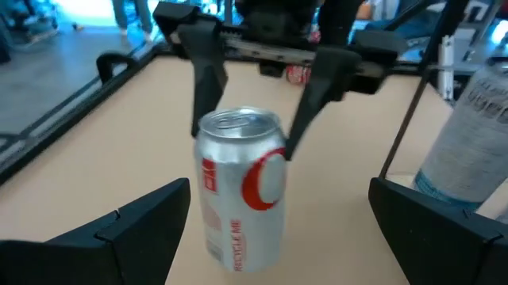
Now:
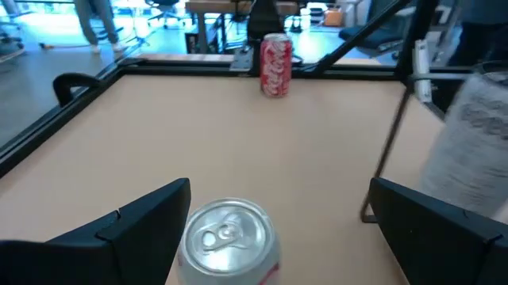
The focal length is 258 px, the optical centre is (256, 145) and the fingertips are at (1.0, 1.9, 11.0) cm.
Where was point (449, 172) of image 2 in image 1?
[452, 150]
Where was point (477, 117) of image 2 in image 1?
[478, 102]
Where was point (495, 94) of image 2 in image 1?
[498, 82]
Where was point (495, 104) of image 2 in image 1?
[496, 92]
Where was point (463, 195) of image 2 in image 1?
[463, 169]
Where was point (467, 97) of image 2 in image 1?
[473, 85]
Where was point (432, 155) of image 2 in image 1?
[439, 135]
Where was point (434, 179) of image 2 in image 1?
[439, 155]
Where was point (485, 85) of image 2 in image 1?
[490, 74]
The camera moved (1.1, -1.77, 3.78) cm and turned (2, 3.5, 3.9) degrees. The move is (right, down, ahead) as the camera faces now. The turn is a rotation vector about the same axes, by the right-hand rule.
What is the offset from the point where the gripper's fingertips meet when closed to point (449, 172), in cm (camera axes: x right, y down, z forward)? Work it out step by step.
Same point in image 1: (452, 150)
Lens distortion: small
Corrected for the turn = (452, 150) rotated by (-2, -3.5, -3.9) degrees = (428, 146)
Parallax in y = 146 − 172 = -26 px
Pixels from centre = 146 − 145 = 1 px
Depth = (focal length × move down − pixels from centre × move ahead) / parallax = (258 × (-1.77) − 1 × 3.78) / (-26) = (-456.66 − 3.78) / (-26) = -460.44 / (-26) = 17.7 cm
Right of the camera ≈ 13.5 cm
Down from the camera ≈ 1.9 cm
Offset = (right, down, depth) − fingertips = (13.5, 1.9, 17.7) − (1.0, 1.9, 11.0) = (12.5, 0.0, 6.7) cm
Would closing now pinch that exact spot? no
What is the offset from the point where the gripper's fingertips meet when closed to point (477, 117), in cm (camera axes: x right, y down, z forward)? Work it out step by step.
Same point in image 1: (478, 102)
Lens distortion: small
Corrected for the turn = (478, 102) rotated by (-2, -3.5, -3.9) degrees = (448, 99)
Parallax in x = 448 − 477 = -29 px
Pixels from centre = 448 − 256 = 192 px
Depth = (focal length × move right − pixels from centre × move ahead) / parallax = (258 × 1.1 − 192 × 3.78) / (-29) = (283.8 − 725.76) / (-29) = -441.96 / (-29) = 15.2 cm
Right of the camera ≈ 13.2 cm
Down from the camera ≈ -1.7 cm
Offset = (right, down, depth) − fingertips = (13.2, -1.7, 15.2) − (1.0, 1.9, 11.0) = (12.2, -3.6, 4.2) cm
Would closing now pinch that exact spot? no
